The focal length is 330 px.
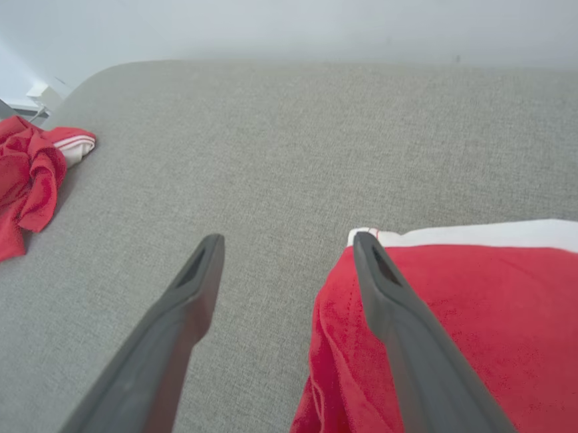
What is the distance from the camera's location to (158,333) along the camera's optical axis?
0.232 ft

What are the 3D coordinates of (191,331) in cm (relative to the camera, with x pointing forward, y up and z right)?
(8.0, -2.9, -2.4)

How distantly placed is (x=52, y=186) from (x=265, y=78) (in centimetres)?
24.3

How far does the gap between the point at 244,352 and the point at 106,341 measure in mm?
117

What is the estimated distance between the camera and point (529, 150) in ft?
0.703

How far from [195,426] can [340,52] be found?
0.484 metres

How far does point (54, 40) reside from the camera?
0.743 meters

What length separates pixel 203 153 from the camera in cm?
30.4

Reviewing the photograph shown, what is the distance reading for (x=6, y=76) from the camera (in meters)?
0.985

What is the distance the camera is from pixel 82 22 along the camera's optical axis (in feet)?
2.139

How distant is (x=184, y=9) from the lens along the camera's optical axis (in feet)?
1.731

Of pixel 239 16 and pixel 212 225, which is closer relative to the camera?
pixel 212 225

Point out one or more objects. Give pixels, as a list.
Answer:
- folded red garment [525,316]

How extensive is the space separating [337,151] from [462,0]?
10.37 inches

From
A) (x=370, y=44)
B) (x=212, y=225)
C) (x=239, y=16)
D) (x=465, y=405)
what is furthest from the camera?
(x=239, y=16)

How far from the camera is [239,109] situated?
0.327 meters

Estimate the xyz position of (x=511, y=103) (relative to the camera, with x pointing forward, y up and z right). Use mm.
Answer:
(242, 86, 168)

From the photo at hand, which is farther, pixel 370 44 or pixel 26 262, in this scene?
pixel 370 44
